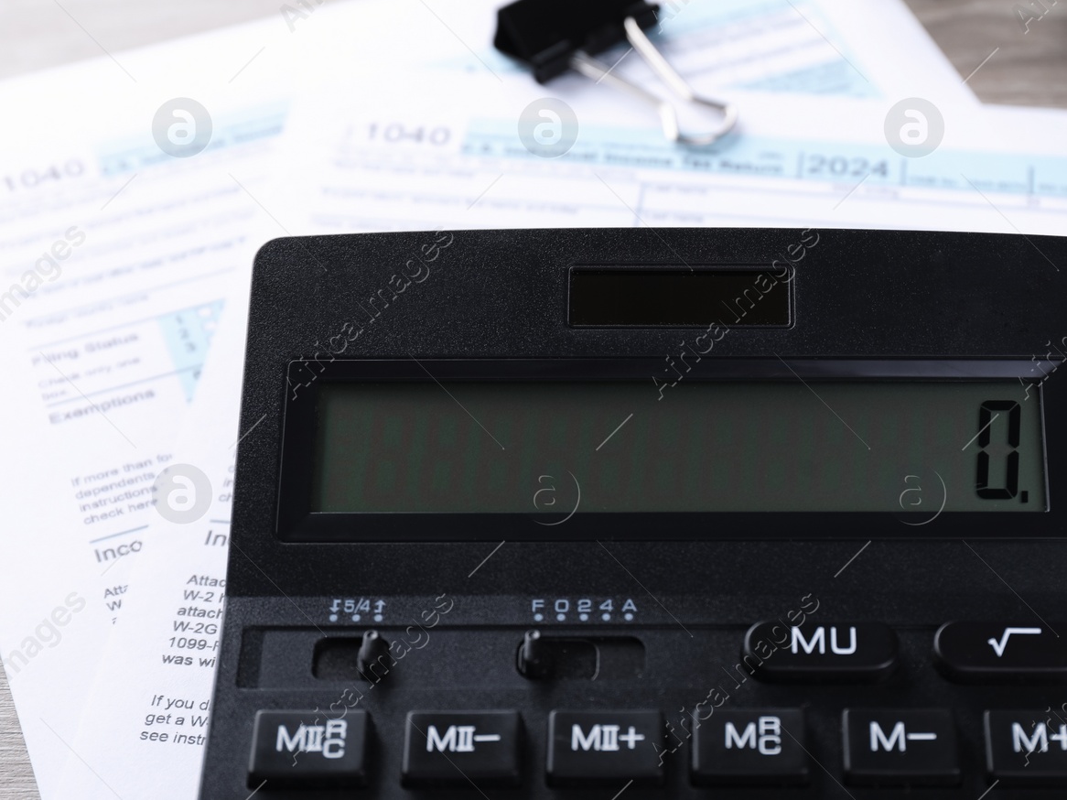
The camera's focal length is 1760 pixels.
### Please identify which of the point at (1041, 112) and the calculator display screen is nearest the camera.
The calculator display screen.

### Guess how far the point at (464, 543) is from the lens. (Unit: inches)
10.2 inches.

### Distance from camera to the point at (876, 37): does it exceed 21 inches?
No.

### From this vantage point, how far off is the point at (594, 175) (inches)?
13.4 inches.

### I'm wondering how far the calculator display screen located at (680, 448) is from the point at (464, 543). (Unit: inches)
1.4 inches.

